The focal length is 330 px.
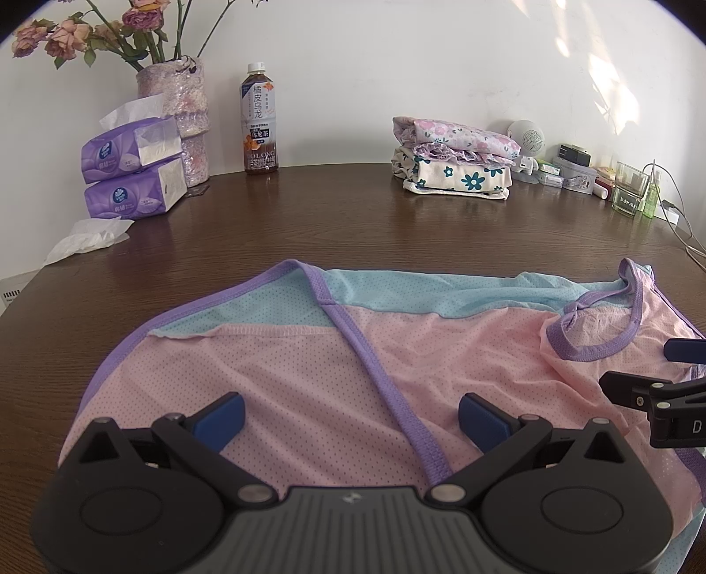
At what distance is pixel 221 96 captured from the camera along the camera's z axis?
475 mm

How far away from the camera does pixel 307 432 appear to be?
143 mm

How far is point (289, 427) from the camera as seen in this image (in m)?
0.145

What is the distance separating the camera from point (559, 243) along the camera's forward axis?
0.328 meters

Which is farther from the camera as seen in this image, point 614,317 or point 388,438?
point 614,317

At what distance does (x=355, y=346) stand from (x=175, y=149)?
416mm

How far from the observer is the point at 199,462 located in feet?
0.223

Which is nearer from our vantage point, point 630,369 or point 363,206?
point 630,369

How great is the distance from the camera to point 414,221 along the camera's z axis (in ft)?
1.141

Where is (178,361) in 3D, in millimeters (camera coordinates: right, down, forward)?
(-103, 25, 175)

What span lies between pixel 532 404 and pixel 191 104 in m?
0.602

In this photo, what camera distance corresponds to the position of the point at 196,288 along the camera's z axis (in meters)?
0.243

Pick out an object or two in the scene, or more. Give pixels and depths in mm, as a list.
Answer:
- dark wooden table (353, 221): 344 mm
- loose tissue (88, 239): 319 mm
- tea bottle (260, 119): 472 mm

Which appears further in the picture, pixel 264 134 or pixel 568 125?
pixel 568 125

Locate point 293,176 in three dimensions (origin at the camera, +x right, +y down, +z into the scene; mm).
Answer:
(-100, -243, 512)

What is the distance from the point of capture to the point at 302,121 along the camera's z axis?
536 millimetres

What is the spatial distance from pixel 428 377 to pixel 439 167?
353 mm

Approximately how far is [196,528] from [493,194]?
51.3 centimetres
